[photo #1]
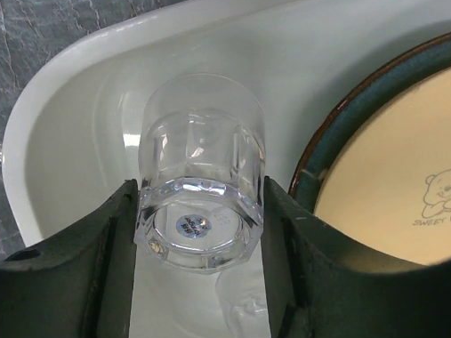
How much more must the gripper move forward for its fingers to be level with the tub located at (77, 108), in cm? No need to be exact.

In the gripper's forward direction, the gap from the tips to the tub located at (77, 108) measures 4 centimetres.

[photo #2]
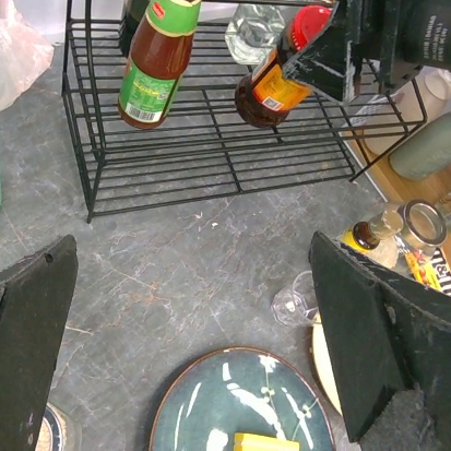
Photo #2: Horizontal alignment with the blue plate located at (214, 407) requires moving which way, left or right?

Relative to the end effector, the blue plate located at (214, 407) falls on the right.

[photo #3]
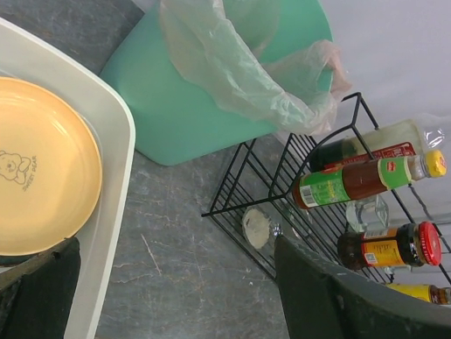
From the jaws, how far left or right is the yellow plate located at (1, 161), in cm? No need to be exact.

The arm's lateral step to align the jaws with the yellow plate located at (1, 161) is 20 centimetres left.

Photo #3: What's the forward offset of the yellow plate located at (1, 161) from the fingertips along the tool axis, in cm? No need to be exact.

Counting only the direction the gripper points, the yellow plate located at (1, 161) is ahead of the jaw tips by 20 centimetres.

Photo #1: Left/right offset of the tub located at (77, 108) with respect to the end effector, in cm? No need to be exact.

Compared with the fingertips, the tub located at (77, 108) sits off to the side by 6 centimetres left.

